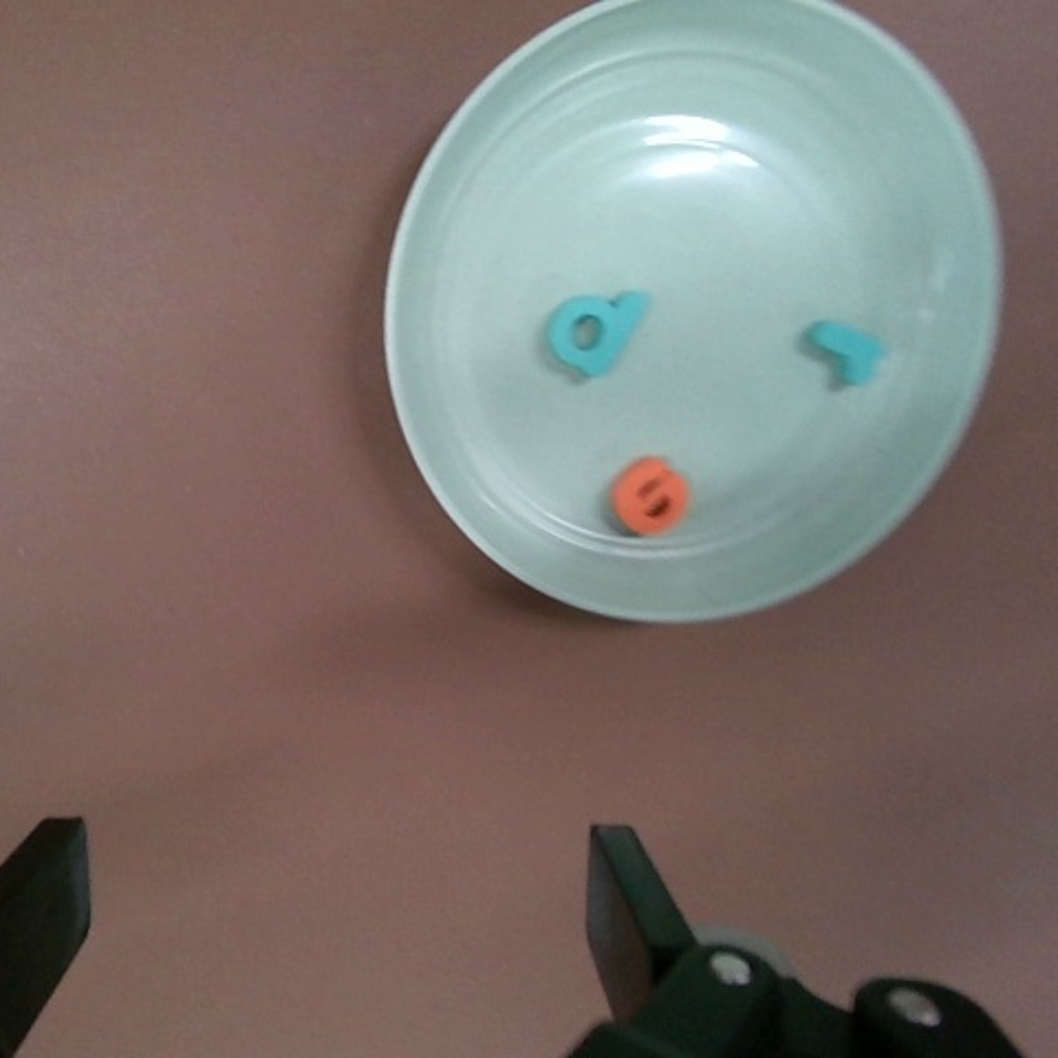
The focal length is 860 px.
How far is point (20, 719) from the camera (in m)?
0.319
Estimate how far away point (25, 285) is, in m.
0.283
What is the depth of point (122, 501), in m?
0.301
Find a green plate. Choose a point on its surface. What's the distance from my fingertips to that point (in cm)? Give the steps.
Where the fingertips would meet: at (346, 843), depth ≈ 16.4 cm
Green plate: at (752, 164), depth ≈ 28.0 cm
Ahead = object depth − fingertip depth = 28.0 − 16.4 = 11.6 cm
Right of the fingertips ≈ 12.7 cm
Down from the fingertips ≈ -18.1 cm
Straight-line distance = √(ahead² + right² + down²) = √(11.6² + 12.7² + (-18.1)²) = 25.0 cm
